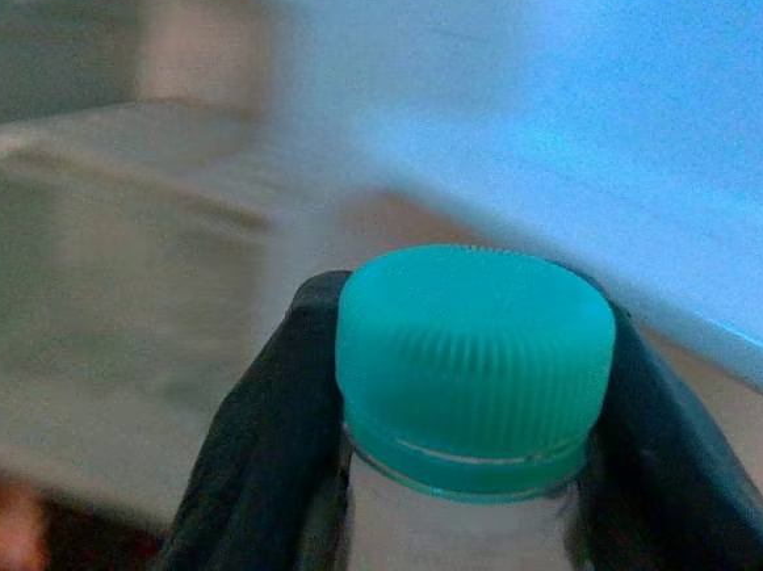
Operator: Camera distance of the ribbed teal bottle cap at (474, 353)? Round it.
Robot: Looks like 0.06 m.
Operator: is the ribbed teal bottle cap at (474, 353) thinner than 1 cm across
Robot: no
